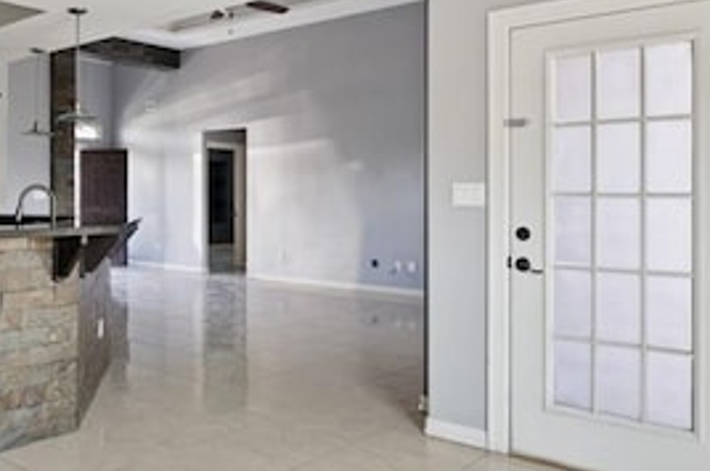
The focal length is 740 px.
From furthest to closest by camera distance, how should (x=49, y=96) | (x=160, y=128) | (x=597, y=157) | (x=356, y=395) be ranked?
(x=160, y=128), (x=49, y=96), (x=356, y=395), (x=597, y=157)

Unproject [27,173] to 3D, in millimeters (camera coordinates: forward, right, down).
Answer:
(7970, -3806, -720)

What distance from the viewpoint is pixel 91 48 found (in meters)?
9.03

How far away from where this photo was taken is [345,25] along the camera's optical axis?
9091mm

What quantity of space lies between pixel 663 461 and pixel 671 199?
109 cm

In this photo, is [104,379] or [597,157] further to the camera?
[104,379]

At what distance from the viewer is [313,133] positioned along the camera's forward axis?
9480 millimetres

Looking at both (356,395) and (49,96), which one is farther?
(49,96)

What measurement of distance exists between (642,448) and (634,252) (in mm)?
825

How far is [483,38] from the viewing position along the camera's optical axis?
3752 millimetres

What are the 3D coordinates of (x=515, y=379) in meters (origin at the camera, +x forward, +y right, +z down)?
(3.80, 0.70, 0.67)

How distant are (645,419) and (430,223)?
1.25 m

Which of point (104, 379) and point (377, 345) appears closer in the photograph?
point (104, 379)

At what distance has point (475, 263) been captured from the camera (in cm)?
386

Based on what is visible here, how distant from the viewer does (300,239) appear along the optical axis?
382 inches

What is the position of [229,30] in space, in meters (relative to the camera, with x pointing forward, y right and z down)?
(9.58, -1.70, -2.75)

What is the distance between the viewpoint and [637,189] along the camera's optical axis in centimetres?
348

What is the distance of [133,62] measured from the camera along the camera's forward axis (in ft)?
32.0

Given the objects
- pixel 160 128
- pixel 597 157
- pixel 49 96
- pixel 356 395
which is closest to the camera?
pixel 597 157

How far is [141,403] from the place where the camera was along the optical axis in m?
4.27

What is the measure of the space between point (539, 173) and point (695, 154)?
0.60 meters

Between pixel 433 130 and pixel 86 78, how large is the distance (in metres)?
8.38

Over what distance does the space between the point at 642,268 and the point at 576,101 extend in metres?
0.77
